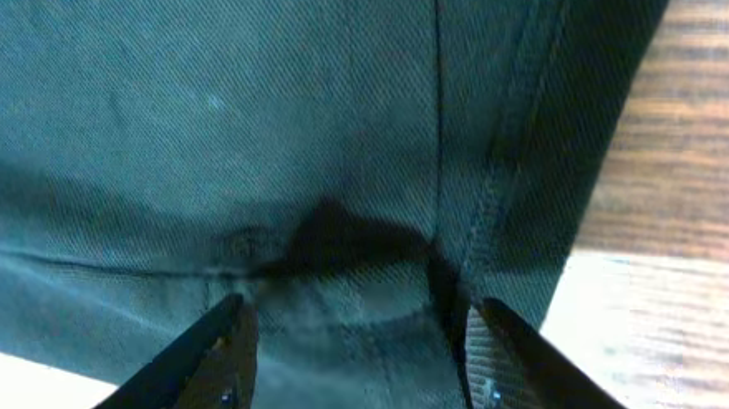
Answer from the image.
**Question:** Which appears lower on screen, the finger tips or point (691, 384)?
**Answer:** point (691, 384)

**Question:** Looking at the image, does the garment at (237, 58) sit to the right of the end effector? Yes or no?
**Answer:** no

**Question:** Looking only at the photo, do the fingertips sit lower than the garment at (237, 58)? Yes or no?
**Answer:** yes

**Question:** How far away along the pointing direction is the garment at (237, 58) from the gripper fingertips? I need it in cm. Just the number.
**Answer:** 3.1

